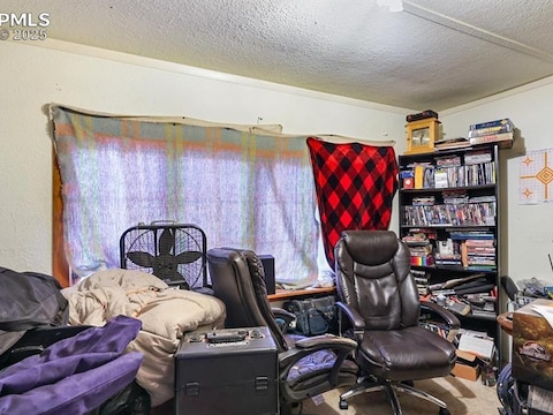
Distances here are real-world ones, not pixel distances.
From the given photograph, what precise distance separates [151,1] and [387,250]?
7.02 ft

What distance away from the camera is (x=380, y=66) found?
7.61ft

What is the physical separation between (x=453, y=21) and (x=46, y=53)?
7.73 feet

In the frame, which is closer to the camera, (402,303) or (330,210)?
(402,303)

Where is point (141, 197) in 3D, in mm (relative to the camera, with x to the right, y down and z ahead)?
(-922, -66, 2234)

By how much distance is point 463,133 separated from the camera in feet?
10.1

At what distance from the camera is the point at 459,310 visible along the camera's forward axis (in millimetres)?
2484

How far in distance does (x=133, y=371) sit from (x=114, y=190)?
1455 mm

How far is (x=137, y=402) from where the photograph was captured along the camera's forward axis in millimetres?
1297

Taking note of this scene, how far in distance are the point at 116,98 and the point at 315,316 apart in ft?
6.89

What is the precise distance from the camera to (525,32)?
1889 mm

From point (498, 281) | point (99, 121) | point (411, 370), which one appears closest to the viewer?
point (411, 370)

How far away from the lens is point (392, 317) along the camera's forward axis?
2334 millimetres

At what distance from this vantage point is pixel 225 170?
2490 mm

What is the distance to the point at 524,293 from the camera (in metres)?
2.35

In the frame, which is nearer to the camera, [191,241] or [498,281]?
[191,241]

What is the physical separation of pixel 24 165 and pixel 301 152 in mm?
1915

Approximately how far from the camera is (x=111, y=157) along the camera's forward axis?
2.16 meters

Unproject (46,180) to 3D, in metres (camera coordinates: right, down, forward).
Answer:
(-1.41, -0.17, 2.01)

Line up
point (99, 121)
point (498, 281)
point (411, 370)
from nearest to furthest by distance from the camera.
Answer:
point (411, 370), point (99, 121), point (498, 281)

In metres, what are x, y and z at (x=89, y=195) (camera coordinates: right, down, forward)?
(-1.19, -0.08, 2.09)

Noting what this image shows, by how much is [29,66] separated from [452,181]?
3.15 metres

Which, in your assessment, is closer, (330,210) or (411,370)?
(411,370)
